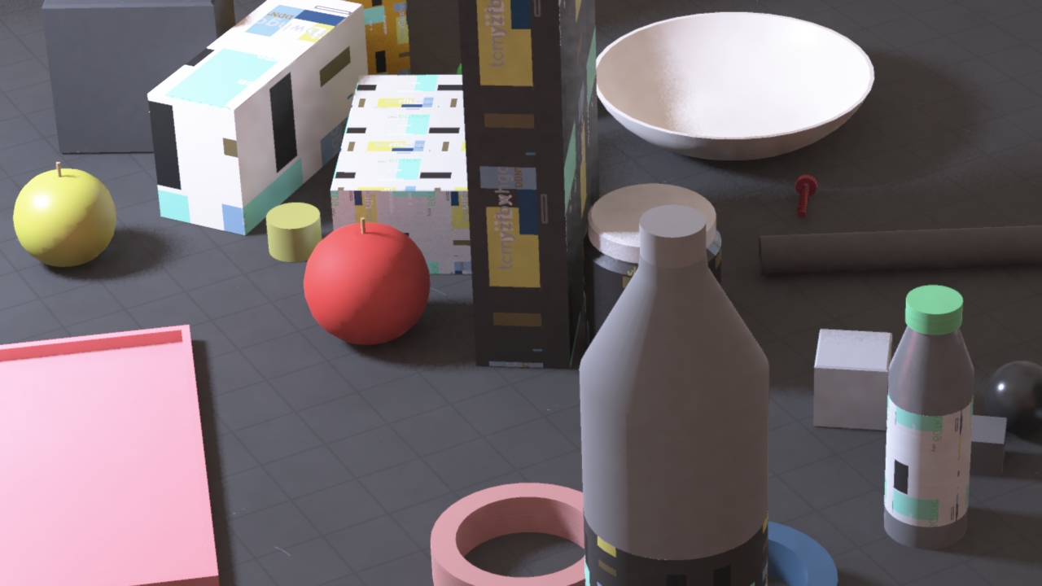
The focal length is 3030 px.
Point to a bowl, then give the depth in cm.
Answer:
[733, 84], 215.1 cm

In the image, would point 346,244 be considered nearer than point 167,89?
Yes

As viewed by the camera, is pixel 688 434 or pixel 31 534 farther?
pixel 31 534

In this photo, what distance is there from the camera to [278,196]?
2.03 metres

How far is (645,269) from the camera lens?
1368mm

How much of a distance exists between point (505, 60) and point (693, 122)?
1.276 ft

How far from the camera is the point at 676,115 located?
211.6cm

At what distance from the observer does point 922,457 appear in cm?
164.1

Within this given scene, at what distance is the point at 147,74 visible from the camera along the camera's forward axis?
207.1cm

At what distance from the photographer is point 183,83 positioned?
1.99 m

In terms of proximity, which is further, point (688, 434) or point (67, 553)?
point (67, 553)

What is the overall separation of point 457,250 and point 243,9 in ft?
1.45

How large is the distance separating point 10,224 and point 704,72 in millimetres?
502

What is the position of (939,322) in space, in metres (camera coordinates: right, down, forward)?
(0.221, 0.016, 1.605)

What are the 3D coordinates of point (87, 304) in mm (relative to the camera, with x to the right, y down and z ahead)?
(-276, 8, 1929)

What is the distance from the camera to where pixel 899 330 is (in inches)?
73.56

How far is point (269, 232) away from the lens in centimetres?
196.6

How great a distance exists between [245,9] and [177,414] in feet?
1.86

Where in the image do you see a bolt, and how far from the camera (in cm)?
(805, 191), 200.4 cm
